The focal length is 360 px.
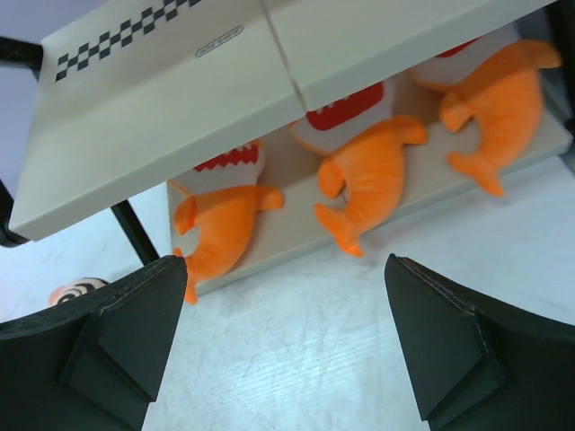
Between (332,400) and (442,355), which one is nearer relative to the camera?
(442,355)

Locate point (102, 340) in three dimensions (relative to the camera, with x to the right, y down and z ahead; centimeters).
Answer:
(-4.4, 3.0, 8.3)

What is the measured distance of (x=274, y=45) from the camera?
23.8cm

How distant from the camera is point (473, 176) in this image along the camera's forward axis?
34.9cm

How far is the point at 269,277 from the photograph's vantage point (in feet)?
1.377

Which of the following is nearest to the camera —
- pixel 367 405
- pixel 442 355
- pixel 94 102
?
pixel 442 355

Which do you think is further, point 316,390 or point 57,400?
point 316,390

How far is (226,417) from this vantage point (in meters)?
0.370

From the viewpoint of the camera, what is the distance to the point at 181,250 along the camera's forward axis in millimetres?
386

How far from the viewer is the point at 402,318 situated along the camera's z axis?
0.428ft

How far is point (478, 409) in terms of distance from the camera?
0.080 meters

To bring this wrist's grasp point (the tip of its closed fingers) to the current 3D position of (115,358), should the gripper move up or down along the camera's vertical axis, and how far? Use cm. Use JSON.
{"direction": "down", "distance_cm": 1.8}

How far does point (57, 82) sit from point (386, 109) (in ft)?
1.049

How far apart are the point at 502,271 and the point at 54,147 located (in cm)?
41.1

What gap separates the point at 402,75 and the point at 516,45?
0.430 ft

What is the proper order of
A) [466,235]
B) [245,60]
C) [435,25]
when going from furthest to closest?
[466,235] > [245,60] > [435,25]

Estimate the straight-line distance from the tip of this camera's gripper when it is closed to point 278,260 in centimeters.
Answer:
26.5

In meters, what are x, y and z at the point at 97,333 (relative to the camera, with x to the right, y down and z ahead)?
(-0.044, 0.028, 0.081)

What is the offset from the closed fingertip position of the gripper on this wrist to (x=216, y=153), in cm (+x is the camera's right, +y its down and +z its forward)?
(-4.4, -6.0, 8.7)

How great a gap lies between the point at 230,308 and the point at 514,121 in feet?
1.165

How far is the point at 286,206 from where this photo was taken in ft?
1.383

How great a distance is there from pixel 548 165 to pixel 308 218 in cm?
25.4

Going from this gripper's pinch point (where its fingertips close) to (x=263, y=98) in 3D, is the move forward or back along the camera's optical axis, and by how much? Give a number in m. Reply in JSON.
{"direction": "forward", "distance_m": 0.070}

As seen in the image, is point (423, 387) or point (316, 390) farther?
point (316, 390)

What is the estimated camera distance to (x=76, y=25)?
1.189 ft

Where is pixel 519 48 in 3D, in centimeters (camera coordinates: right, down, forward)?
(21.9, -15.6, 32.8)

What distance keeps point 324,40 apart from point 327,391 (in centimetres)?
31.1
